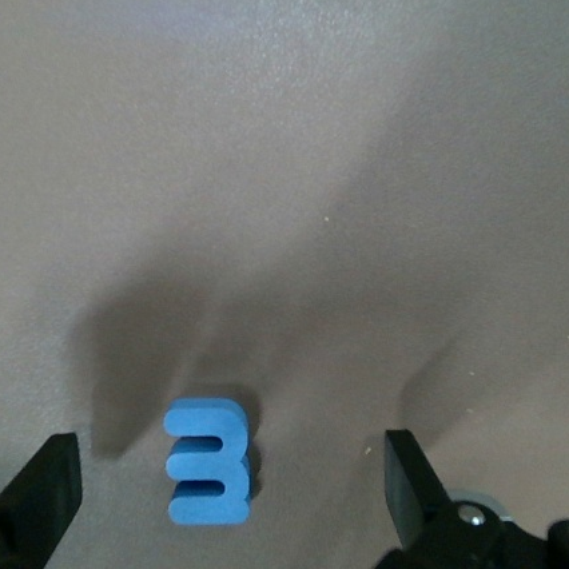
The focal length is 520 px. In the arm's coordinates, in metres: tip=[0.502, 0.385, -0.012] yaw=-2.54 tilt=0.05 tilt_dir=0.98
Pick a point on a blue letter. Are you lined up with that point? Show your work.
Blue letter: pixel (209, 458)
Going straight down, the gripper lands at: (233, 438)
Error right in the image ≈ -0.005 m
Error up in the image ≈ 0.001 m
Image right, in the arm's axes = (cos(yaw), sin(yaw)) = (cos(-2.54), sin(-2.54)) = (-0.824, -0.566)
Image up, in the arm's axes = (-sin(yaw), cos(yaw)) = (0.566, -0.824)
Move = error right × image right + error up × image up = -0.005 × (-0.824, -0.566) + 0.001 × (0.566, -0.824) = (0.005, 0.002) m
Goal = tip + move = (0.502, 0.385) + (0.005, 0.002) = (0.507, 0.387) m
Length of the move = √(0.005² + 0.002²) = 0.005 m
Lined up (within 0.02 m)? 0.005 < 0.02, so yes
